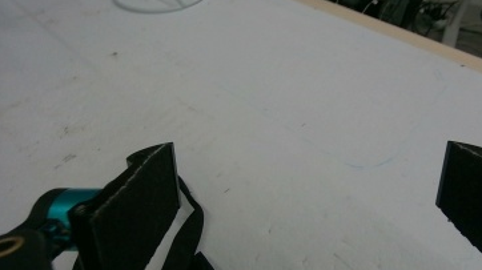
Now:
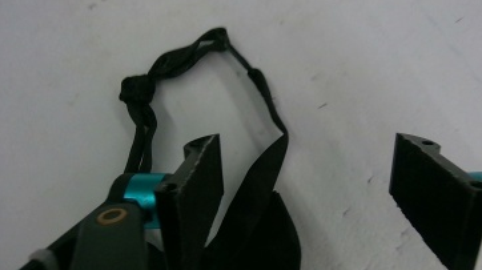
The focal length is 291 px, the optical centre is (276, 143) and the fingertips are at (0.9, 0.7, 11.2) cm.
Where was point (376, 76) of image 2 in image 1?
[259, 165]
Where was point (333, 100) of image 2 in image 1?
[233, 185]
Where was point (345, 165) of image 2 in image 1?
[249, 224]
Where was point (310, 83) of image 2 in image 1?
[216, 179]
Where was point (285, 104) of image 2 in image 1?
[200, 195]
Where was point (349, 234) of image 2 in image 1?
out of view
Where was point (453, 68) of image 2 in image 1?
[307, 149]
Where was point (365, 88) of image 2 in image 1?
[254, 173]
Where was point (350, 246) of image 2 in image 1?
out of view
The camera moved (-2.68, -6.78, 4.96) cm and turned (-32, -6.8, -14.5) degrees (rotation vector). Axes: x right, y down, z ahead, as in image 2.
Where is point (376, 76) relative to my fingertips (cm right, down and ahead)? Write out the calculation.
In image 1: (259, 165)
Lens distortion: small
Without the rotation = (259, 165) rotated by (32, 6.8, 14.5) degrees = (311, -9)
Parallax in y = -9 - 76 = -85 px
Pixels from centre = -9 - 143 = -152 px
Depth = (focal length · move down - pixels from centre · move ahead) / parallax = (291 · (-6.78) - (-152) · 4.96) / (-85) = (-1972.98 - (-753.92)) / (-85) = -1219.06 / (-85) = 14.3 cm
Right of the camera = (x - centre x) · depth / focal length = (376 - 276) · 14.3 / 291 = 4.9 cm
Down from the camera = (y - centre y) · depth / focal length = (76 - 143) · 14.3 / 291 = -3.3 cm
From the fingertips = (right, down, depth) - fingertips = (4.9, -3.3, 14.3) - (0.9, 0.7, 11.2) = (4.0, -4.0, 3.1) cm
If I closed now, would that point be between the fingertips? no
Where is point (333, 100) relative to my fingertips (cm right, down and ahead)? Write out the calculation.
In image 1: (233, 185)
Lens distortion: small
Without the rotation = (233, 185) rotated by (32, 6.8, 14.5) degrees = (278, 8)
Parallax in y = 8 - 100 = -92 px
Pixels from centre = 8 - 143 = -135 px
Depth = (focal length · move down - pixels from centre · move ahead) / parallax = (291 · (-6.78) - (-135) · 4.96) / (-92) = (-1972.98 - (-669.6)) / (-92) = -1303.38 / (-92) = 14.2 cm
Right of the camera = (x - centre x) · depth / focal length = (333 - 276) · 14.2 / 291 = 2.8 cm
Down from the camera = (y - centre y) · depth / focal length = (100 - 143) · 14.2 / 291 = -2.1 cm
From the fingertips = (right, down, depth) - fingertips = (2.8, -2.1, 14.2) - (0.9, 0.7, 11.2) = (1.9, -2.8, 3.0) cm
If I closed now, would that point be between the fingertips? no
